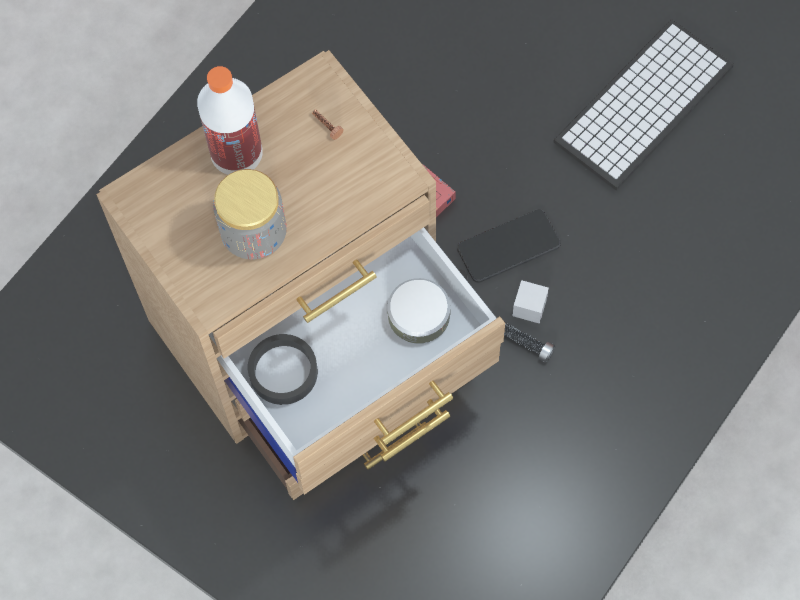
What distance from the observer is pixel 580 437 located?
2501 mm

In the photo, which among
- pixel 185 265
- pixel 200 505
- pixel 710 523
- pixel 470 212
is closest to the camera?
pixel 185 265

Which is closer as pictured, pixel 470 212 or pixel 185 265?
pixel 185 265

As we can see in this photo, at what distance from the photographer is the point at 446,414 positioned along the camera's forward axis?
2.282m

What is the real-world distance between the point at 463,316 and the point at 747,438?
1.272m

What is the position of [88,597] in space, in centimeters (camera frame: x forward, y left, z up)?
(327.0, 60.8, -58.1)

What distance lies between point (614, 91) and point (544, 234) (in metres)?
0.278

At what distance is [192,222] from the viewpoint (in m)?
2.164

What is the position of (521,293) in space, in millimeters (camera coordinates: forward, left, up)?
(2546, -185, 10)

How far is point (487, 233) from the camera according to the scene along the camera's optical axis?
8.609 ft

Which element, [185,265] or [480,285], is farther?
[480,285]

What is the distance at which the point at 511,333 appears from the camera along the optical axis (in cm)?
254.4

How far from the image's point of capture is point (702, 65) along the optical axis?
2724mm

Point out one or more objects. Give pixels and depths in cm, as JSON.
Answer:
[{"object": "can", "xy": [418, 310], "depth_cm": 225.4}]

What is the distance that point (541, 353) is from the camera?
2.525 m

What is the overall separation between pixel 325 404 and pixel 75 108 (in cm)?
167.3

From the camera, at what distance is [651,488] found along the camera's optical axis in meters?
2.468

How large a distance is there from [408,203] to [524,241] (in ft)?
1.555
